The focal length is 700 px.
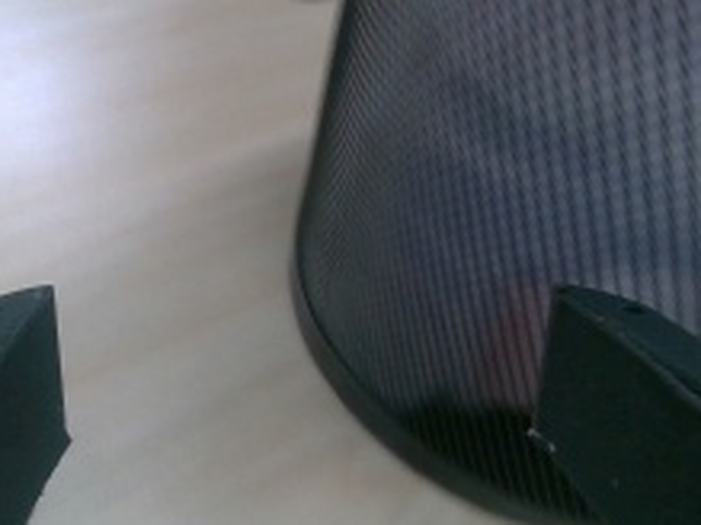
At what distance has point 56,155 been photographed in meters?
0.278

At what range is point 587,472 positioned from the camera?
95mm

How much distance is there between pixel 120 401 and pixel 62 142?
5.15 inches

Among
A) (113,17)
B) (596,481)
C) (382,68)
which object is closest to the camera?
(596,481)

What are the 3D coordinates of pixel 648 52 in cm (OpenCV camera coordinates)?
(5.6, -4.0, 14.4)

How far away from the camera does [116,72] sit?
32.7cm

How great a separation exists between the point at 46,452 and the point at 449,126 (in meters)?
0.121

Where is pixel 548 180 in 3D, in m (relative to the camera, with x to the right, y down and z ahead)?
(0.043, -0.018, 0.164)

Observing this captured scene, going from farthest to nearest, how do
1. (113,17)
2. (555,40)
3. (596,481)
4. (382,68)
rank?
(113,17) > (382,68) > (555,40) > (596,481)

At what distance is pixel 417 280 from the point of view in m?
0.195

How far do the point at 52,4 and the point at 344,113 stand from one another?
0.769ft

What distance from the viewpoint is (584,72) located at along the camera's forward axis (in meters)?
0.151

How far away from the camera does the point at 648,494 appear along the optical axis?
0.273 feet

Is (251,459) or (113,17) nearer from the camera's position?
(251,459)

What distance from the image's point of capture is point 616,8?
0.143 m

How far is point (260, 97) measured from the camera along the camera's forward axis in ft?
1.127

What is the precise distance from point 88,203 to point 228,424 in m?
0.110

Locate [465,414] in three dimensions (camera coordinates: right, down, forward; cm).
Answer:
(3.2, 4.3, 20.4)

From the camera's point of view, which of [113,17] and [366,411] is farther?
[113,17]

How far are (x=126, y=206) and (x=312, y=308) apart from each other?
89mm

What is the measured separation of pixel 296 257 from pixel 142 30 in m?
0.180

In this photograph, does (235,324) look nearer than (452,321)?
No

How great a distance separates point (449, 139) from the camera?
173mm
